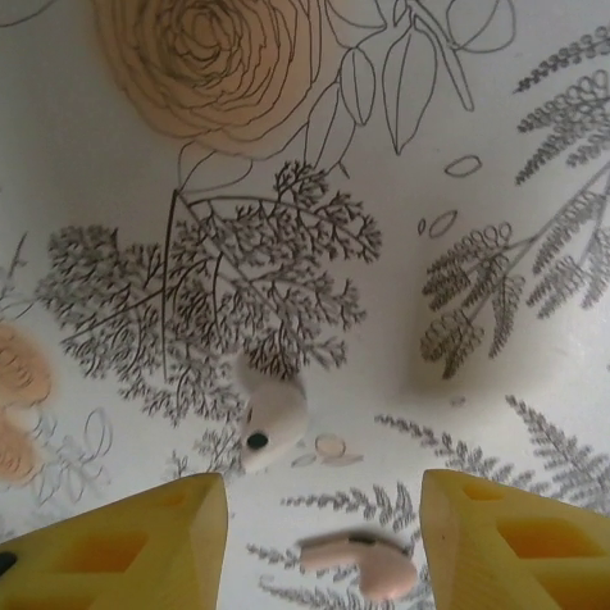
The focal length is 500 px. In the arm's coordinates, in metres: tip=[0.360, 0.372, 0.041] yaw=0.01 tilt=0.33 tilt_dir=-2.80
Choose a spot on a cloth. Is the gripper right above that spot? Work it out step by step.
Cloth: at (570, 187)
Going straight down, the gripper lands at: (353, 409)
Offset right in the picture ≈ 0.033 m
Offset up in the picture ≈ 0.053 m
Picture right, in the arm's axes = (cos(yaw), sin(yaw)) = (cos(0.01), sin(0.01)) = (1.000, 0.010)
Picture up, in the arm's axes = (-sin(yaw), cos(yaw)) = (-0.010, 1.000)
Move = offset right × picture right + offset up × picture up = 0.033 × (1.000, 0.010) + 0.053 × (-0.010, 1.000) = (0.032, 0.053) m
Target = tip + move = (0.360, 0.372) + (0.032, 0.053) = (0.392, 0.425) m
Distance to move = √(0.032² + 0.053²) = 0.062 m
Lined up (within 0.02 m)? 0.062 ≥ 0.02, so no
